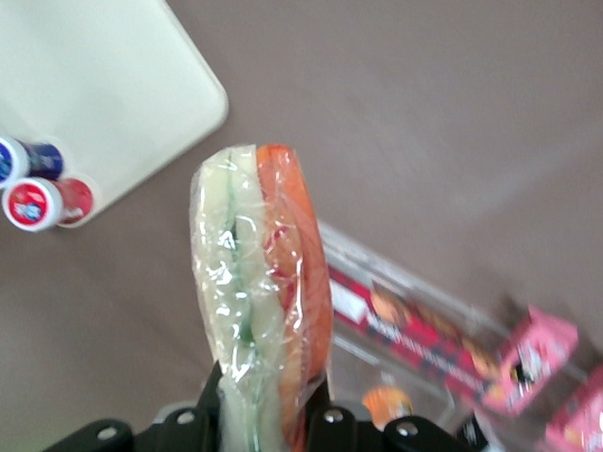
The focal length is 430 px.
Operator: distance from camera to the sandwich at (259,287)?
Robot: 0.135 meters.
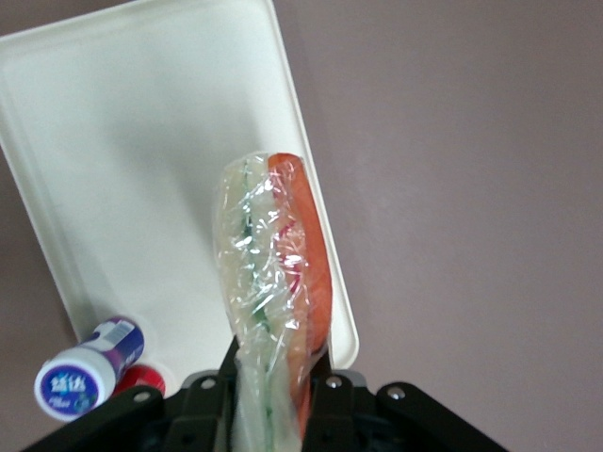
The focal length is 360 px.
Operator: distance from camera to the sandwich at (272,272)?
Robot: 0.131 meters.
